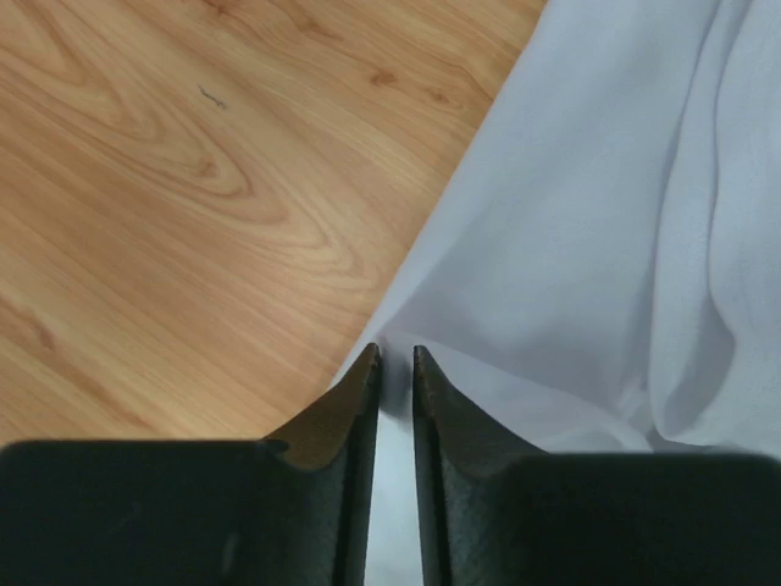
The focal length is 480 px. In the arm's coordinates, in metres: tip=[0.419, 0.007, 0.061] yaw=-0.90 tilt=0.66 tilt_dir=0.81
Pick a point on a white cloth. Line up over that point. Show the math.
White cloth: at (587, 281)
Spot straight below the gripper: (406, 329)
Gap right in the picture ≈ 0.066 m
Gap up in the picture ≈ 0.020 m
Picture right, in the arm's axes = (cos(yaw), sin(yaw)) = (cos(-0.90), sin(-0.90)) = (0.622, -0.783)
Picture up, in the arm's axes = (-sin(yaw), cos(yaw)) = (0.783, 0.622)
Move = gap right × picture right + gap up × picture up = 0.066 × (0.622, -0.783) + 0.020 × (0.783, 0.622) = (0.057, -0.039) m
New position = tip + move = (0.419, 0.007) + (0.057, -0.039) = (0.476, -0.032) m
Distance to move = √(0.057² + (-0.039)²) = 0.069 m
Lined up already (within 0.02 m)? 0.069 ≥ 0.02, so no
